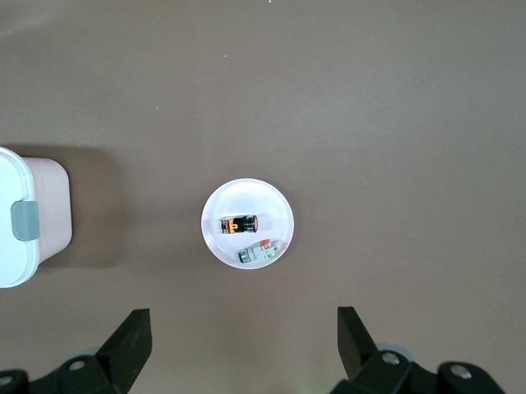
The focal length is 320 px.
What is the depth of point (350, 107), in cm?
61.0
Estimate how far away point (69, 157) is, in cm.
65.3
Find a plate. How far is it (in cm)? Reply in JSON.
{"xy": [240, 197], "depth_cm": 64.1}
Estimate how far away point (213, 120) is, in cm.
62.8
